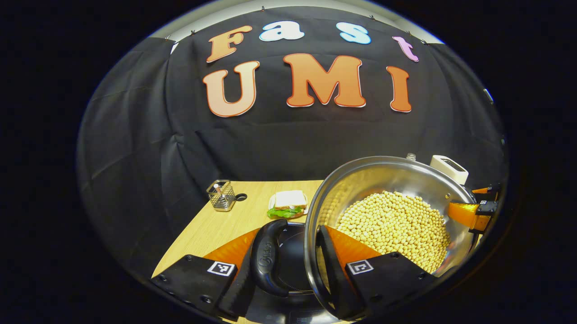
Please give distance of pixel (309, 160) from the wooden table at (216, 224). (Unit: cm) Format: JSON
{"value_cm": 52.8}
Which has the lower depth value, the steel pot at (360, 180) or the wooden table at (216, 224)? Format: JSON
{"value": "steel pot"}
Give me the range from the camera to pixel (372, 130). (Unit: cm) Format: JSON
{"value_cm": 58.3}
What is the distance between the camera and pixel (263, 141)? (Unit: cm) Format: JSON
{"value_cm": 69.5}
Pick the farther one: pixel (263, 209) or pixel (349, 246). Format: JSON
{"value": "pixel (263, 209)"}
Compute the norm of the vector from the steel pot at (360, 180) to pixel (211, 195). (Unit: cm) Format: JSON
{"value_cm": 48.1}
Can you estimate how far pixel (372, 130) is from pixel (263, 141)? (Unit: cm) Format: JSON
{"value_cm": 53.3}
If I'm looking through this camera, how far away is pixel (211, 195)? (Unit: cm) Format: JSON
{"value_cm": 46.3}
